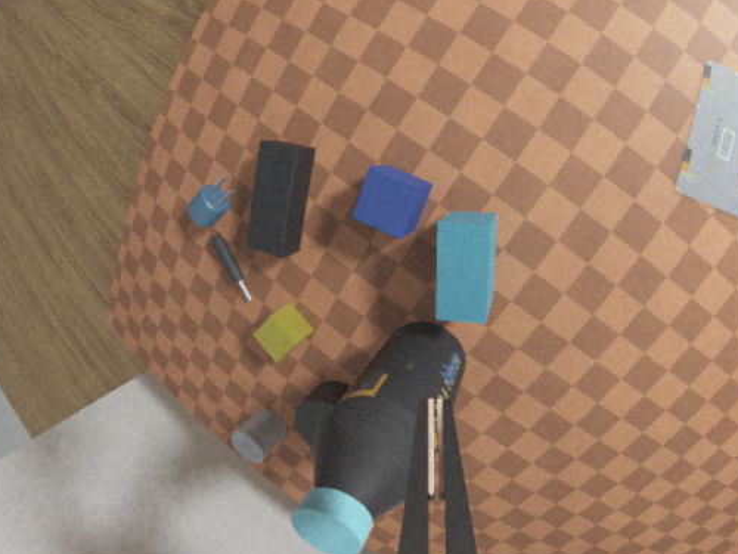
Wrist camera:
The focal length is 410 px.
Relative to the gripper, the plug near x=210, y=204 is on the left.
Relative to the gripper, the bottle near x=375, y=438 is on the left.
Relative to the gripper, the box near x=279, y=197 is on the left.
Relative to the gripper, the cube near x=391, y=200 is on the left.
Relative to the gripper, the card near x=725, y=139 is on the right.
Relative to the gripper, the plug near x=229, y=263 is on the left.
